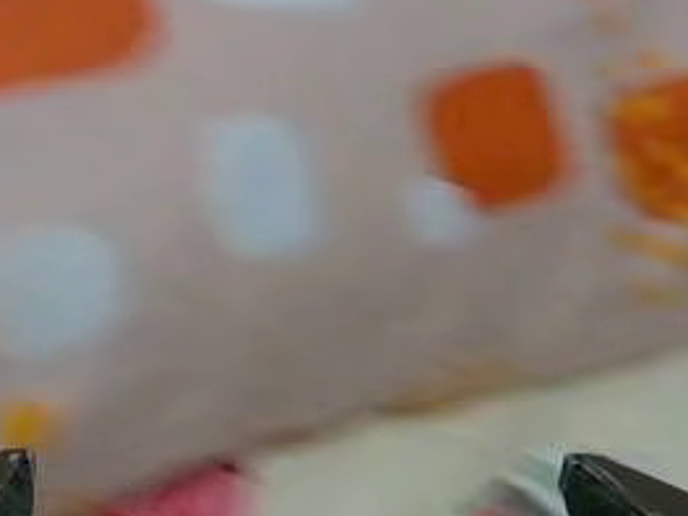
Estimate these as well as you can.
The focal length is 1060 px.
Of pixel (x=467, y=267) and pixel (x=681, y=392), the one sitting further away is pixel (x=681, y=392).
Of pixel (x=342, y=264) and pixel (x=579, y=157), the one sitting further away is pixel (x=579, y=157).
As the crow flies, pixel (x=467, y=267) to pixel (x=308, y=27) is 9.4 cm.
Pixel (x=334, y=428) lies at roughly 37.3 cm from the camera.
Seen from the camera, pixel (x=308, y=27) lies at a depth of 34.3 cm.
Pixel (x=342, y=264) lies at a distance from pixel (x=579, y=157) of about 10.7 cm.
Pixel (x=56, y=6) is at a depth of 31.2 cm.
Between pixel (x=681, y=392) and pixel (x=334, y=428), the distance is 15.8 cm.
